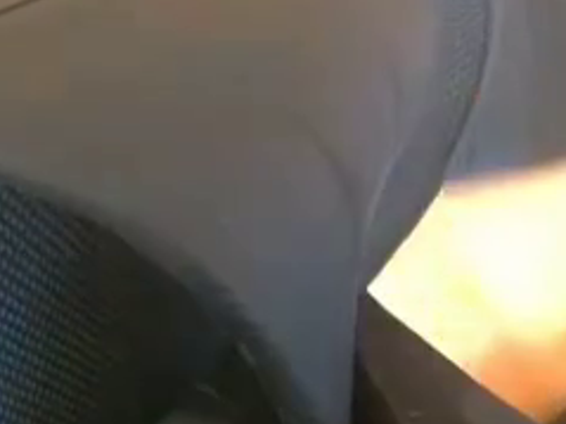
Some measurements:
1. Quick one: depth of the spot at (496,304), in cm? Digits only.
32.5
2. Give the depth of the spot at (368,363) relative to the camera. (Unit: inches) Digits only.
3.1
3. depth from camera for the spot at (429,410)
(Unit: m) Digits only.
0.068
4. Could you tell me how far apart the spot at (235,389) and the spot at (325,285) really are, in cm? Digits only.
1.9
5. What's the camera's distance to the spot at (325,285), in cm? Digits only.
8.6
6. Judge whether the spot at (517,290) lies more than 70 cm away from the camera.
nope
